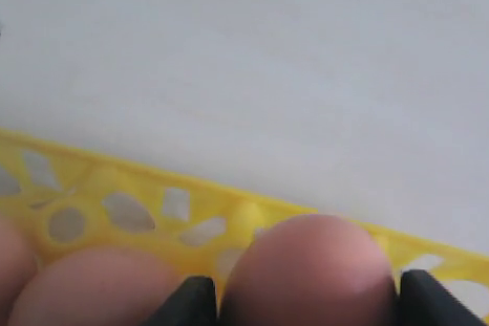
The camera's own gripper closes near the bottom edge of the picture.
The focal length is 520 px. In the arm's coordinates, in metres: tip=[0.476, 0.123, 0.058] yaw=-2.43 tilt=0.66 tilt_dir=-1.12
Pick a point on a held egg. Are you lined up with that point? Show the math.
Held egg: at (306, 304)
Where the gripper would land if lowered straight down: (306, 313)
Gap right in the image ≈ -0.004 m
Gap up in the image ≈ 0.002 m
Image right, in the arm's axes = (cos(yaw), sin(yaw)) = (cos(-2.43), sin(-2.43)) = (-0.757, -0.653)
Image up, in the arm's axes = (-sin(yaw), cos(yaw)) = (0.653, -0.757)
Move = gap right × image right + gap up × image up = -0.004 × (-0.757, -0.653) + 0.002 × (0.653, -0.757) = (0.004, 0.001) m
Target = tip + move = (0.476, 0.123) + (0.004, 0.001) = (0.480, 0.124) m
Length of the move = √(0.004² + 0.001²) = 0.004 m
Lined up (within 0.02 m)? 0.004 < 0.02, so yes
